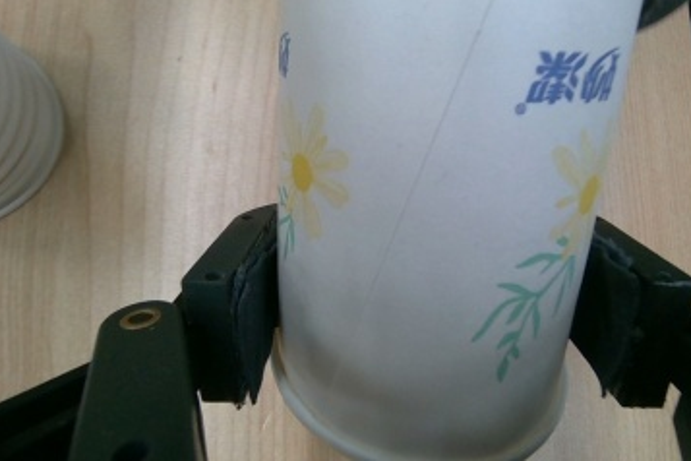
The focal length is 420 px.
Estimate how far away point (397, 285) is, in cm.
6.5
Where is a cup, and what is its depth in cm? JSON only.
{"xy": [426, 237], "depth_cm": 6.2}
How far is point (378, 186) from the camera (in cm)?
6.2
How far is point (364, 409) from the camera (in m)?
0.07
